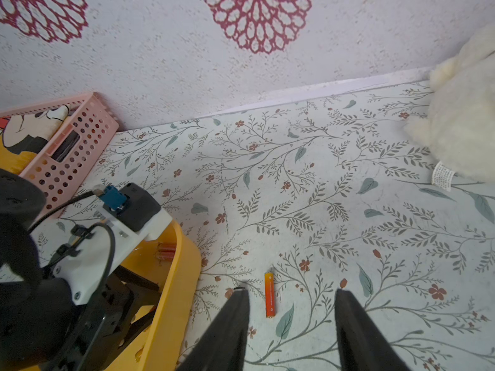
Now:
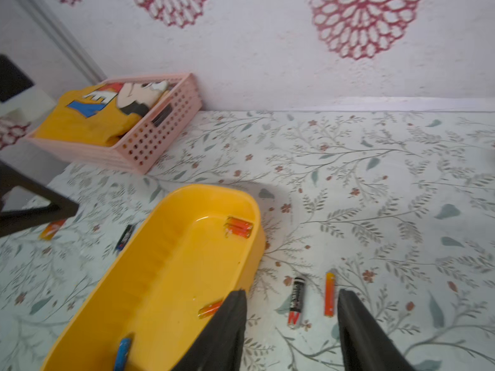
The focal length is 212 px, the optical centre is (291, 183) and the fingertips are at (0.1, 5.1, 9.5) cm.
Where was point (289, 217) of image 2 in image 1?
[225, 227]
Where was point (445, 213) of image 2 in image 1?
[366, 187]
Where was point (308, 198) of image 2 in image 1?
[242, 202]
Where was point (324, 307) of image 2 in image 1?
[265, 309]
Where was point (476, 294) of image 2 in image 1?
[396, 255]
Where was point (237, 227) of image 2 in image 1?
[169, 252]
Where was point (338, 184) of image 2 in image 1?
[269, 182]
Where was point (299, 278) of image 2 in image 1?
[239, 287]
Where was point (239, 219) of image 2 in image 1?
[168, 244]
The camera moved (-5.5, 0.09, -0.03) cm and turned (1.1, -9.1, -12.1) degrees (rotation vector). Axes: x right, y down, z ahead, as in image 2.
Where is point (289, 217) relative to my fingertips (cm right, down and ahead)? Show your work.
Same point in image 1: (225, 227)
Lens distortion: small
Without the rotation = (225, 227) rotated by (-1.1, 9.1, 12.1) degrees = (252, 219)
Disparity in x = 252 − 289 = -37 px
Pixels from centre = 252 − 291 = -39 px
Depth = (focal length × move right − pixels from centre × move ahead) ÷ disparity = (212 × (-5.5) − (-39) × (-0.03)) ÷ (-37) = (-1166 − 1.17) ÷ (-37) = -1167.17 ÷ (-37) = 31.5 cm
Right of the camera ≈ -0.2 cm
Down from the camera ≈ 4.7 cm
From the fingertips = (right, down, depth) − fingertips = (-0.2, 4.7, 31.5) − (0.1, 5.1, 9.5) = (-0.3, -0.4, 22.0) cm
Between the fingers? no
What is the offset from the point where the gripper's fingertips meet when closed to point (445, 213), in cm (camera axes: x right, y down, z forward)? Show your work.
Same point in image 1: (366, 187)
Lens distortion: small
Without the rotation = (366, 187) rotated by (-1.1, 9.1, 12.1) degrees = (403, 212)
Disparity in x = 403 − 445 = -42 px
Pixels from centre = 403 − 291 = 112 px
Depth = (focal length × move right − pixels from centre × move ahead) ÷ disparity = (212 × (-5.5) − 112 × (-0.03)) ÷ (-42) = (-1166 − (-3.36)) ÷ (-42) = -1162.64 ÷ (-42) = 27.7 cm
Right of the camera ≈ 20.3 cm
Down from the camera ≈ 3.7 cm
From the fingertips = (right, down, depth) − fingertips = (20.3, 3.7, 27.7) − (0.1, 5.1, 9.5) = (20.2, -1.4, 18.2) cm
Between the fingers? no
